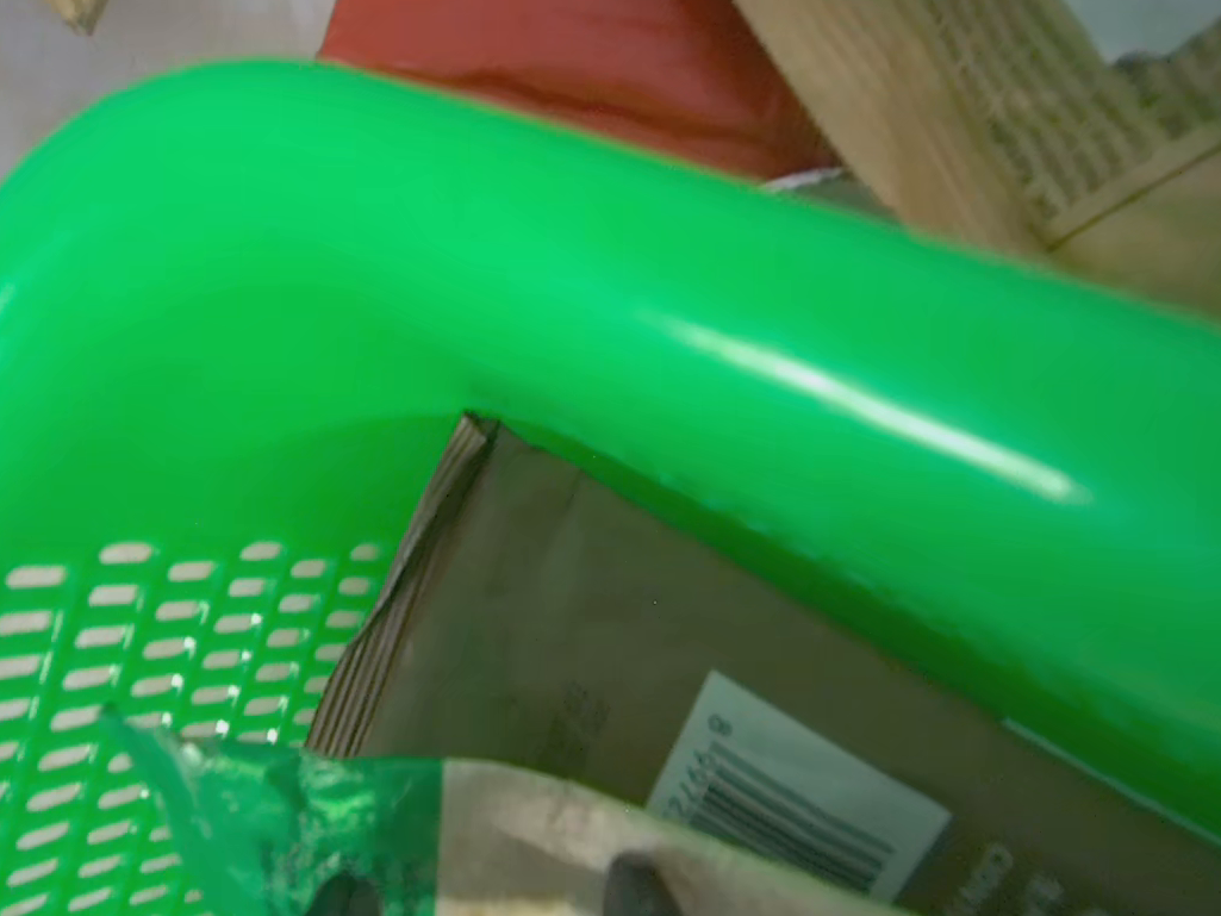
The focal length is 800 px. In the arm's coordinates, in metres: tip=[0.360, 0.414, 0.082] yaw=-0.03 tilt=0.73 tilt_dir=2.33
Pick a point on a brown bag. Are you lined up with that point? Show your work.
Brown bag: at (605, 614)
Going straight down, the gripper lands at: (498, 889)
Gap right in the picture ≈ 0.004 m
Gap up in the picture ≈ 0.028 m
Picture right, in the arm's axes = (cos(yaw), sin(yaw)) = (cos(-0.03), sin(-0.03)) = (1.000, -0.030)
Picture up, in the arm's axes = (-sin(yaw), cos(yaw)) = (0.030, 1.000)
Move = gap right · picture right + gap up · picture up = 0.004 · (1.000, -0.030) + 0.028 · (0.030, 1.000) = (0.005, 0.028) m
New position = tip + move = (0.360, 0.414) + (0.005, 0.028) = (0.365, 0.442) m
Length of the move = √(0.005² + 0.028²) = 0.028 m
Lined up (within 0.02 m)? 0.028 ≥ 0.02, so no
